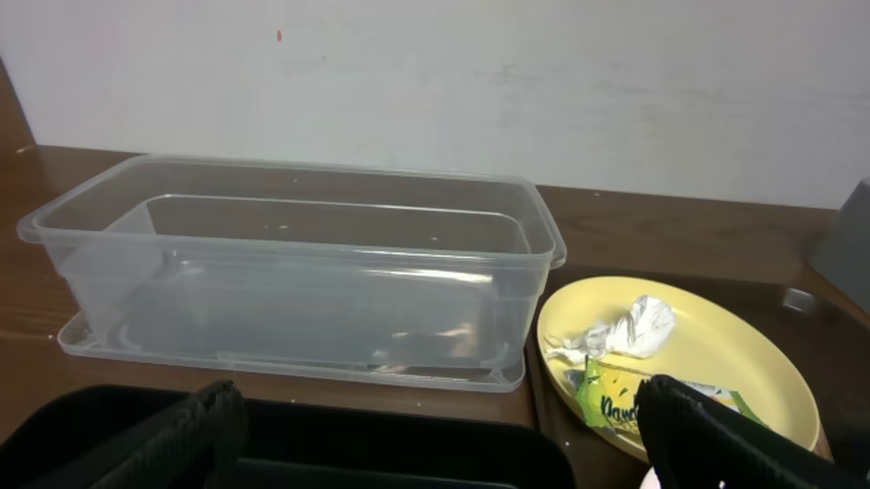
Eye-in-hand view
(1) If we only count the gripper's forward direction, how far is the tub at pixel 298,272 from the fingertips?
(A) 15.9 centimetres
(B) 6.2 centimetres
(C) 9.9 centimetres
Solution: (A) 15.9 centimetres
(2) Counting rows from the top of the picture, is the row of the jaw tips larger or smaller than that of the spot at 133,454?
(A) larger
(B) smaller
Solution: (B) smaller
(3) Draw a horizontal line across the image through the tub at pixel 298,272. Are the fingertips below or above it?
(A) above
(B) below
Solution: (B) below
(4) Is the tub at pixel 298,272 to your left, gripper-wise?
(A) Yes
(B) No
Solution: (A) Yes
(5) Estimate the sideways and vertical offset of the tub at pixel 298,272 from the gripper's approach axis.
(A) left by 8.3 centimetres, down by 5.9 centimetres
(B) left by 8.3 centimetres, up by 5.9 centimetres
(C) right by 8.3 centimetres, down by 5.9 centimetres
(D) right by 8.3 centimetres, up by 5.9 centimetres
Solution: (A) left by 8.3 centimetres, down by 5.9 centimetres
